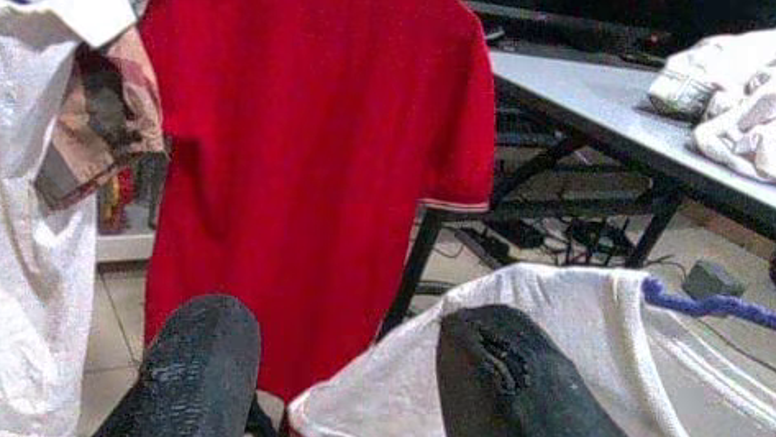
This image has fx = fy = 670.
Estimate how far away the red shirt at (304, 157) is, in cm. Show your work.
Real size ≈ 38.8 cm
Edges: (171, 160), (493, 155)
Size in pixels = √((493 − 171)² + (160 − 155)²) = 322 px
Depth = focal length × real size ÷ size in pixels = 670 × 38.8 ÷ 322 = 80.7 cm
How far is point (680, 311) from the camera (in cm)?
38.8
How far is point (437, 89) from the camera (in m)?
0.741
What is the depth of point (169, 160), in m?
0.839
